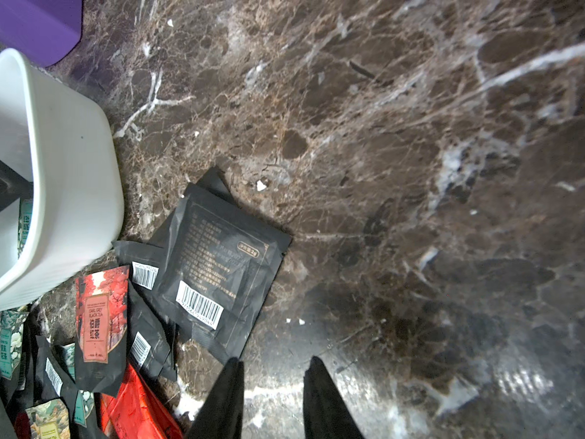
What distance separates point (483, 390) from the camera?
4.23 inches

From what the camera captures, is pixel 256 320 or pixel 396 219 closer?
pixel 396 219

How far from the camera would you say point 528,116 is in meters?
0.109

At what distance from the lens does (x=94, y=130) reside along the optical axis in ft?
0.624

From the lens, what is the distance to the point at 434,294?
11.6 centimetres

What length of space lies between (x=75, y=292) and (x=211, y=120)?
0.215 metres

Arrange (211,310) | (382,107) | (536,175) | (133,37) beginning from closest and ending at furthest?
1. (536,175)
2. (382,107)
3. (211,310)
4. (133,37)

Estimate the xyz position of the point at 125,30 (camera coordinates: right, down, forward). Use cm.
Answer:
(-15.5, -16.3, 21.7)

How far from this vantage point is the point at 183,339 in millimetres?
168

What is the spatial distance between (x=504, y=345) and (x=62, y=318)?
350 millimetres

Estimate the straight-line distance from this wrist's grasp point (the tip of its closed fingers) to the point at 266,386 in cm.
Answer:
6.3

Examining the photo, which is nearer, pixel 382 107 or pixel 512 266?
pixel 512 266

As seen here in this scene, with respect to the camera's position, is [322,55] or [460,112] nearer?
[460,112]

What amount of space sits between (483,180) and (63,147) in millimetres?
246

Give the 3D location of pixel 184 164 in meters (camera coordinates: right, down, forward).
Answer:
(-0.082, -0.038, 0.180)

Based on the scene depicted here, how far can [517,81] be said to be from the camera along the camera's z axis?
0.111m

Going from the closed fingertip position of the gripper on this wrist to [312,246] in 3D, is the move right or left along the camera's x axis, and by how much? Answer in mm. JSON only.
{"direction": "right", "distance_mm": 19}

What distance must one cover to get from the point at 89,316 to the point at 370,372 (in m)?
0.221

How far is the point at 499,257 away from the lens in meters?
0.109

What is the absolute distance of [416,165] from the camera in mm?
122

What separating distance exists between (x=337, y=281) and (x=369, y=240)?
0.026 meters

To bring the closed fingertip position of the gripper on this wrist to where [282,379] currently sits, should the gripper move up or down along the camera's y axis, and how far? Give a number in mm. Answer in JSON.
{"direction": "down", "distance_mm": 32}

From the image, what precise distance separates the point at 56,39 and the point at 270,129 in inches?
10.87

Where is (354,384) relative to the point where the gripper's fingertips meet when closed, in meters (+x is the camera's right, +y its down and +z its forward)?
(0.039, 0.024, 0.032)

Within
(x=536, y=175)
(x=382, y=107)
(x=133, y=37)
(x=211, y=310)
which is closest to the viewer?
(x=536, y=175)

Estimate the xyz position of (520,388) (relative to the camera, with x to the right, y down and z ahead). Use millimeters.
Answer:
(88, 61, 103)

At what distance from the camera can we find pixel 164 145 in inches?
7.43
